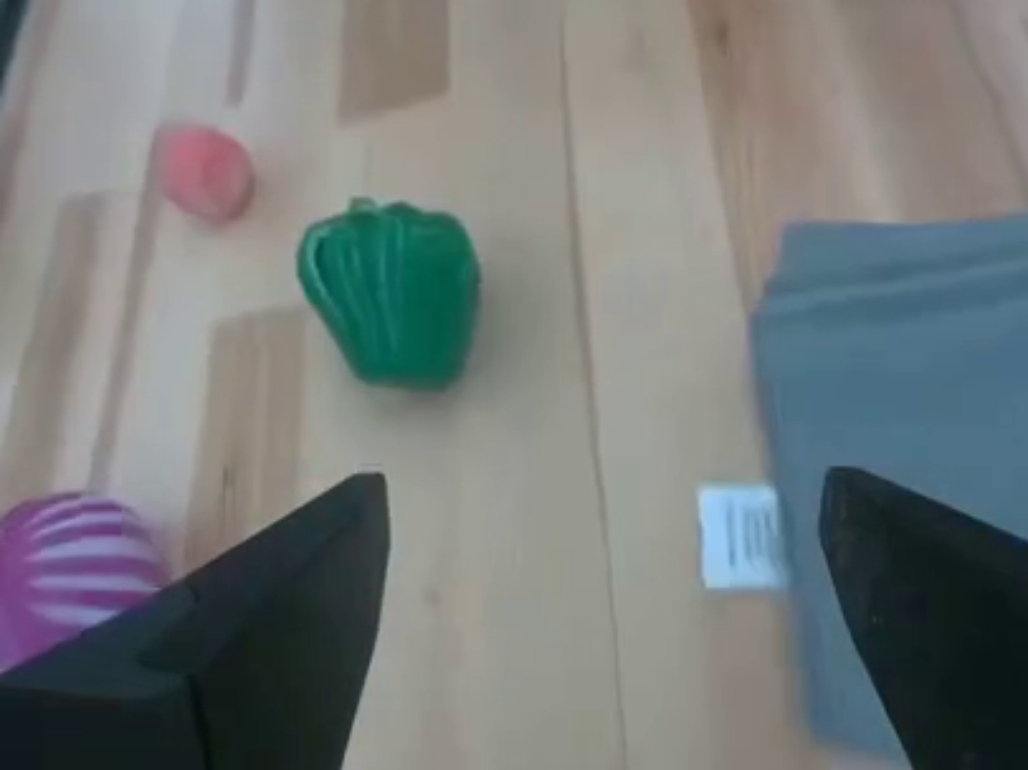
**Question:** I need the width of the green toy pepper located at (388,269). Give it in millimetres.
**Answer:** The physical width of the green toy pepper located at (388,269) comes out to 50mm.

